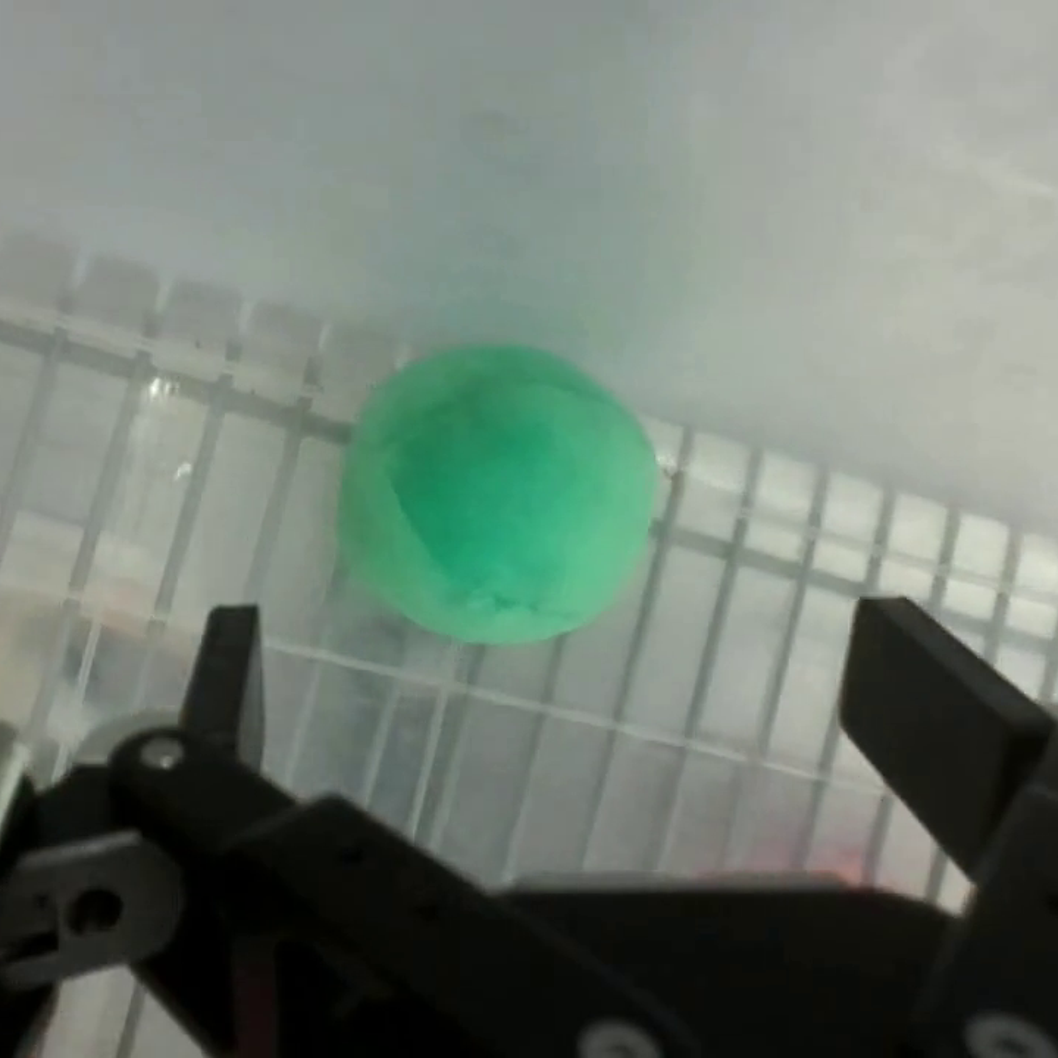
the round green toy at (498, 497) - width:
62 mm
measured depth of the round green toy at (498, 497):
200 mm
